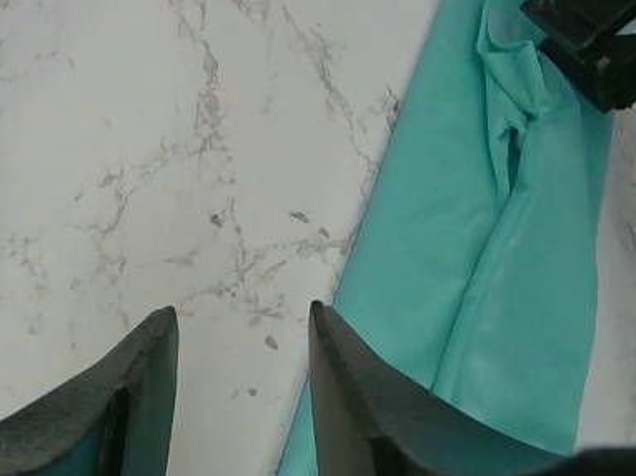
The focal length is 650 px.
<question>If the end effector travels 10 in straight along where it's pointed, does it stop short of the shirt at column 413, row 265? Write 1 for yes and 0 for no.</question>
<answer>0</answer>
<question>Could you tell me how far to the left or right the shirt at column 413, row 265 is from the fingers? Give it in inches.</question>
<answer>Right by 4.8 in.</answer>
